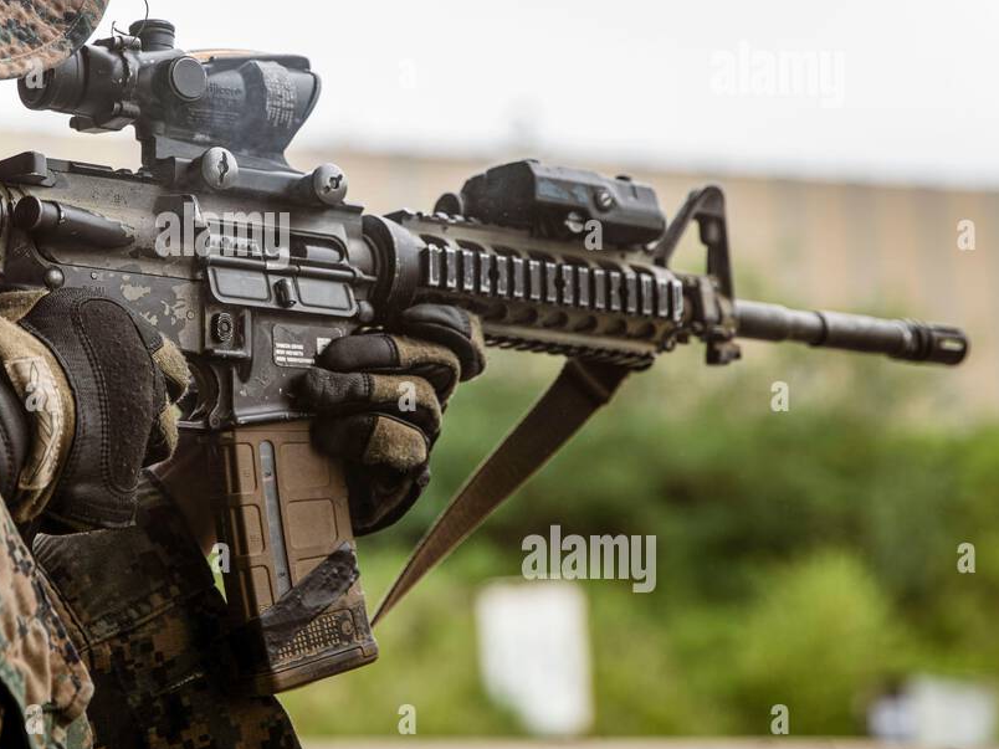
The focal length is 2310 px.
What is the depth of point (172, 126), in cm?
111.6
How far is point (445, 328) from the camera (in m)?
1.194
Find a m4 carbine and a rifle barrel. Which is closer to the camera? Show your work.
M4 carbine: at (280, 291), depth ≈ 114.6 cm
Rifle barrel: at (853, 333), depth ≈ 148.5 cm
Comparison: 114.6 < 148.5
Answer: m4 carbine
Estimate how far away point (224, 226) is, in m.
1.125
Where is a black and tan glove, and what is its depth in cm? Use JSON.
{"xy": [56, 398], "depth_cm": 92.2}
